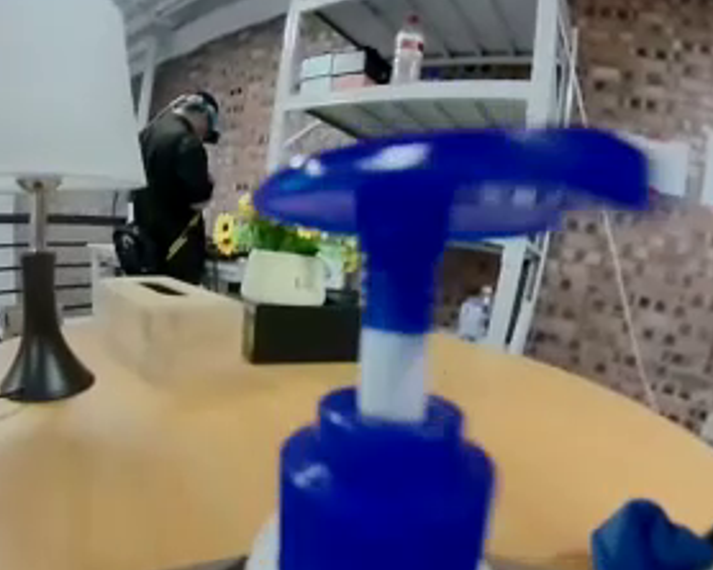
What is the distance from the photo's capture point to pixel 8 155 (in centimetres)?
21.7

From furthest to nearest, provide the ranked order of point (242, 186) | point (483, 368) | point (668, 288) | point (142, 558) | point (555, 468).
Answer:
point (242, 186) → point (668, 288) → point (483, 368) → point (555, 468) → point (142, 558)

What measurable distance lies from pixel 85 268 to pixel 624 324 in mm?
3596

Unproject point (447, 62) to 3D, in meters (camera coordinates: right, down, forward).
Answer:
(0.412, -1.024, 1.703)

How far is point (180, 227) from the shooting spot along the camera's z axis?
5.227 feet

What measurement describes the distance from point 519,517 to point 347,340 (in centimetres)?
34.0

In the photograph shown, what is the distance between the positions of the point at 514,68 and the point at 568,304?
1047mm

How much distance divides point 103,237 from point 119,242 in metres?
1.828

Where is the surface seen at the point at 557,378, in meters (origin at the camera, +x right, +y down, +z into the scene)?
(0.360, 0.155, 0.634)

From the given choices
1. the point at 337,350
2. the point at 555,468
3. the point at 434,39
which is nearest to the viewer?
the point at 555,468

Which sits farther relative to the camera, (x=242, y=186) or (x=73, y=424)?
(x=242, y=186)

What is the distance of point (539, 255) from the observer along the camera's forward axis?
1.489 m

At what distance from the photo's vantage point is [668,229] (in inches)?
50.50

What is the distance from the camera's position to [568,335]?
4.822ft

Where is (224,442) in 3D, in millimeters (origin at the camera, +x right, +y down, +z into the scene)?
(-107, 124, 281)

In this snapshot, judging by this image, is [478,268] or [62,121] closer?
[62,121]

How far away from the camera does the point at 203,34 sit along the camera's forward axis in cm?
270.0

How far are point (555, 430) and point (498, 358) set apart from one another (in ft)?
1.034

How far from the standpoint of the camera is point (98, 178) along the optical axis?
0.278 meters

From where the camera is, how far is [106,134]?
0.285 meters

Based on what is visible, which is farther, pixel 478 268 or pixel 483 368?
pixel 478 268

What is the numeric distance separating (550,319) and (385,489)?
1658 mm

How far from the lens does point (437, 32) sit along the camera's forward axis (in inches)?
59.55
